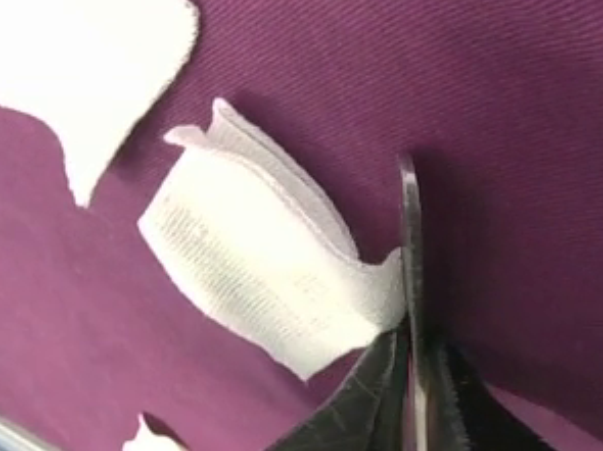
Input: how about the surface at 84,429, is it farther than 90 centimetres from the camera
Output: no
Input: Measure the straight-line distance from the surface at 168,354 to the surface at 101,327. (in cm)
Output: 3.3 centimetres
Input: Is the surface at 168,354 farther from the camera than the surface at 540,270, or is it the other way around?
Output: the surface at 168,354
